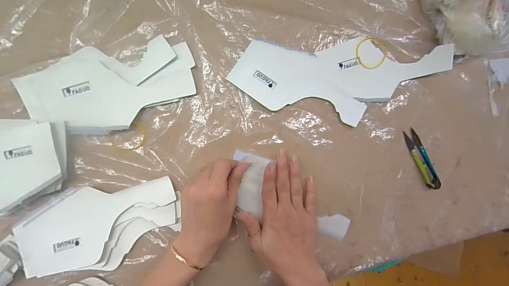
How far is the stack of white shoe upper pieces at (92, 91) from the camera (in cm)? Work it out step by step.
Endpoints: (30, 118), (188, 47)
Actual size ≈ 22.7 cm
Apparent size = √((188 − 30)² + (118 − 47)²) = 173 px
Focal length ≈ 220 px
Distance from the camera = focal length × actual size / apparent size = 220 × 22.7 / 173 = 28.9 cm
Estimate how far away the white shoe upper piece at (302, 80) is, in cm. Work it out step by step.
Endpoints: (232, 68), (366, 105)
Actual size ≈ 19.8 cm
Apparent size = √((366 − 232)² + (105 − 68)²) = 139 px
Distance from the camera = focal length × actual size / apparent size = 220 × 19.8 / 139 = 31.3 cm
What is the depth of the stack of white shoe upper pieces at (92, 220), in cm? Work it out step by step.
Endpoints: (13, 236), (177, 217)
Actual size ≈ 21.9 cm
Apparent size = √((177 − 13)² + (236 − 217)²) = 165 px
Distance from the camera = focal length × actual size / apparent size = 220 × 21.9 / 165 = 29.2 cm
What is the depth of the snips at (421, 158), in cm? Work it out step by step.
Endpoints: (410, 128), (439, 188)
Actual size ≈ 10.2 cm
Apparent size = √((439 − 410)² + (188 − 128)²) = 67 px
Distance from the camera = focal length × actual size / apparent size = 220 × 10.2 / 67 = 33.5 cm
